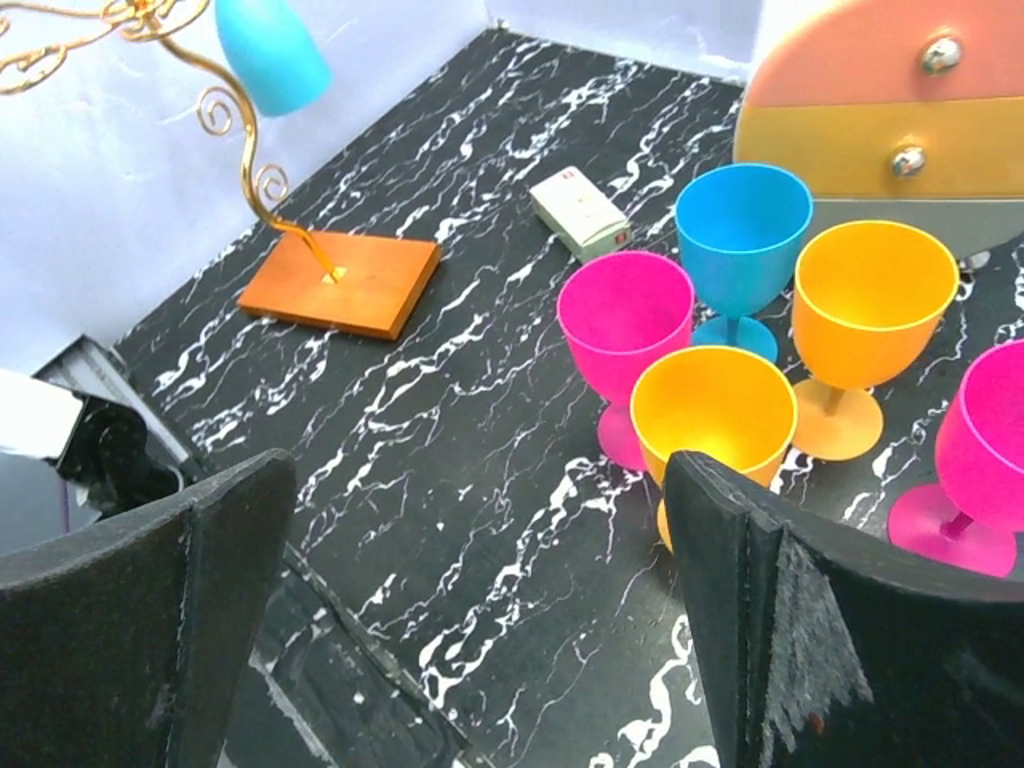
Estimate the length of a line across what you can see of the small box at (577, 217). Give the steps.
Actual size ≈ 5.9 cm
Edge pixels: (558, 235), (602, 195)
Apparent size = √((602 - 558)² + (235 - 195)²) = 59 px
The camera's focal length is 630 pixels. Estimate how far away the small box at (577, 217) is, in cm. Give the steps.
Distance from the camera = focal length · actual size / apparent size = 630 · 5.9 / 59 = 63.0 cm
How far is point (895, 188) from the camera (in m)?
0.456
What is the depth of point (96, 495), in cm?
52.1
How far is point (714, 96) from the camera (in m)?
0.730
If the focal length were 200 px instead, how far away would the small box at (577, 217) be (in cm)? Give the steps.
Distance from the camera = focal length · actual size / apparent size = 200 · 5.9 / 59 = 20.0 cm
